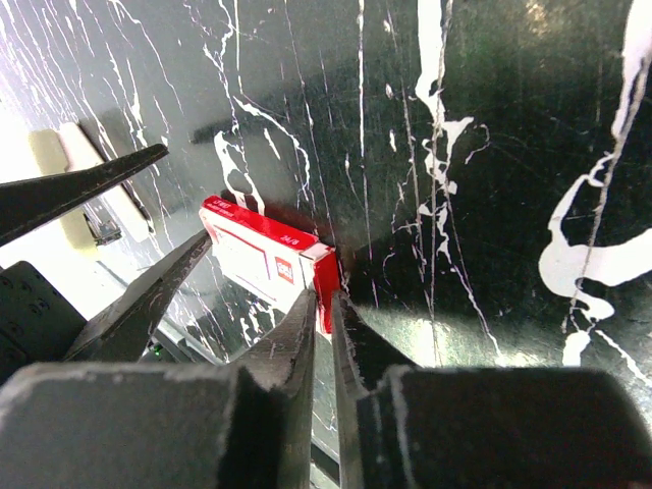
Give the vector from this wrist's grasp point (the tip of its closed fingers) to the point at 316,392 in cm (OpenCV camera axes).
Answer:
(-0.6, 6.0, 7.1)

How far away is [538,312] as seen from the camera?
0.309 ft

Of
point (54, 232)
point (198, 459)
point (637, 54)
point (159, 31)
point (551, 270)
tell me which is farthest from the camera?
point (54, 232)

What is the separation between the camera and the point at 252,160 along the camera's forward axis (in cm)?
15.1

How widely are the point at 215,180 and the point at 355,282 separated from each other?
0.276 ft

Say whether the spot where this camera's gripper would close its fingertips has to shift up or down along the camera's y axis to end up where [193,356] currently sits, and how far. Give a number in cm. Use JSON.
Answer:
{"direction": "down", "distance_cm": 9.3}

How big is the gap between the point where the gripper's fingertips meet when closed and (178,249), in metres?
0.081

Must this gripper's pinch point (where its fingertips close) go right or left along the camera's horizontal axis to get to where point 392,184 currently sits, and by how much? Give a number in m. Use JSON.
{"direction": "right", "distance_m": 0.019}

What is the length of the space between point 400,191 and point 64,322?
15.8cm

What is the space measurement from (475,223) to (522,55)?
0.037 meters

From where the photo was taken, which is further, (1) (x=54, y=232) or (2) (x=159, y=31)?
(1) (x=54, y=232)

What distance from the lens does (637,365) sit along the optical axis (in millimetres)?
83

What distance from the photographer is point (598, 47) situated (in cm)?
6.3

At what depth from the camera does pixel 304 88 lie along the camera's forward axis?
0.370 ft

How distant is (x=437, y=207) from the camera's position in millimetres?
100

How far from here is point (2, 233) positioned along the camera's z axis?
12.4 cm

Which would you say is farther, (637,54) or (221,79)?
(221,79)

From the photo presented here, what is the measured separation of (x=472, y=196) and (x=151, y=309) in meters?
0.130

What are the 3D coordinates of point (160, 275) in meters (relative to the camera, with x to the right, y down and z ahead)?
(-0.072, 0.011, 0.169)

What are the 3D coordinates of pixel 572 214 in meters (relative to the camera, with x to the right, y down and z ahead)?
(0.048, -0.007, 0.078)

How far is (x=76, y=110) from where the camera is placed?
28.4 centimetres

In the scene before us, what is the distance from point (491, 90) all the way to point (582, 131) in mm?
18

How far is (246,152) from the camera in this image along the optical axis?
15.1cm

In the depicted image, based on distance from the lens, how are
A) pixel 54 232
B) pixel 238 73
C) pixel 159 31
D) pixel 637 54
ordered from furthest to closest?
pixel 54 232 > pixel 159 31 > pixel 238 73 > pixel 637 54

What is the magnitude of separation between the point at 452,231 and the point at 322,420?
175 mm

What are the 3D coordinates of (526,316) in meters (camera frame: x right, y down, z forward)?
(0.048, 0.017, 0.097)

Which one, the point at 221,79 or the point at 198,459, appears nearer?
the point at 198,459
